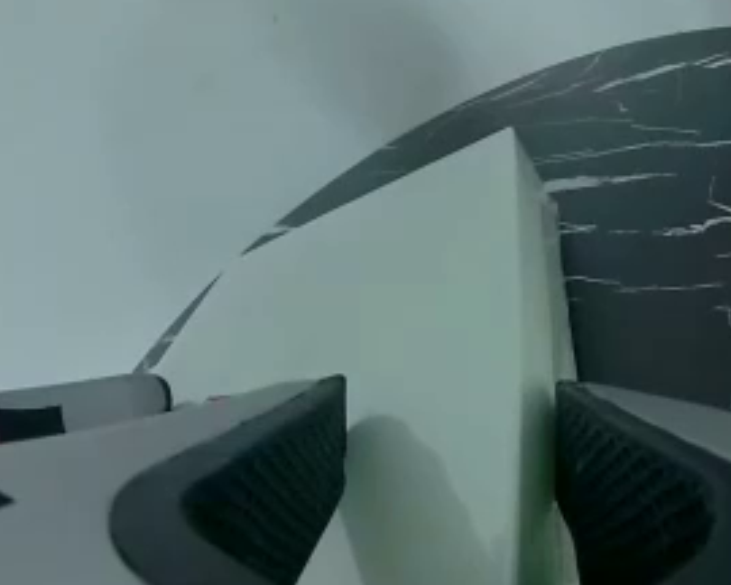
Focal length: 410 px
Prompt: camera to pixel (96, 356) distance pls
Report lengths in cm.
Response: 68.0 cm

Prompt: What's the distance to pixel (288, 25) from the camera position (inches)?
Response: 17.8 in

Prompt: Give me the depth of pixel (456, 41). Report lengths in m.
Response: 0.472 m

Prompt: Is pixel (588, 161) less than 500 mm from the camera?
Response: yep

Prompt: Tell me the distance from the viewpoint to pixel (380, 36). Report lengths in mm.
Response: 464 mm

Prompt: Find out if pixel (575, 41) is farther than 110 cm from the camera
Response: nope

